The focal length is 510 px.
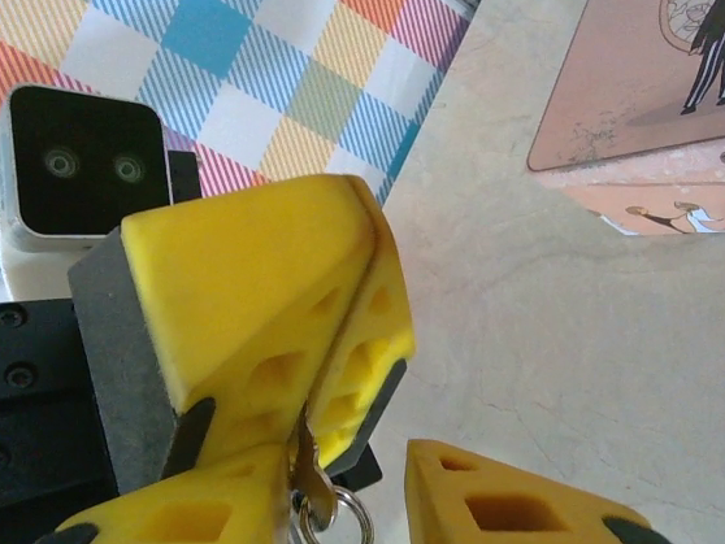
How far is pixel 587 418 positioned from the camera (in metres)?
0.304

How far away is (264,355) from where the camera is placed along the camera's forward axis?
0.237 ft

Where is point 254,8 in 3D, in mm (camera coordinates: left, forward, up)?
(143, 663, 347)

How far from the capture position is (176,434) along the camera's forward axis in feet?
0.230

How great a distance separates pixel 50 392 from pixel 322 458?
6.0 centimetres

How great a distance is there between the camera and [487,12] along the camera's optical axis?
659mm

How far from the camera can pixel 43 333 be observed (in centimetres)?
11.2

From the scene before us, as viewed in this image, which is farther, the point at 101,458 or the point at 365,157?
the point at 365,157

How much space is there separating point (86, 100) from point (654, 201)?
267mm

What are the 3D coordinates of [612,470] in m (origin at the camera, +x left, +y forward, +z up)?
(-0.135, 0.279, -0.107)

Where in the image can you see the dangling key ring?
[334,525]

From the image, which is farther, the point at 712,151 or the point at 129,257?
the point at 712,151

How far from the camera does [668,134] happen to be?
23.2cm

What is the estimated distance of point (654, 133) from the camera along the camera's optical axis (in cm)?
23.9

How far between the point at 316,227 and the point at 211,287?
0.69 inches

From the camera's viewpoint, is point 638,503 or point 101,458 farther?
point 638,503

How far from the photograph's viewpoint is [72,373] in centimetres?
11.0
